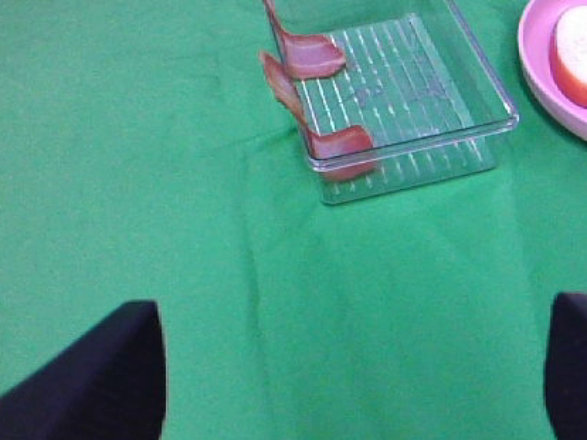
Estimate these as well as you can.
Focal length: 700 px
The distance separating the bacon tray at [468, 66] from the fingertips is 393mm.
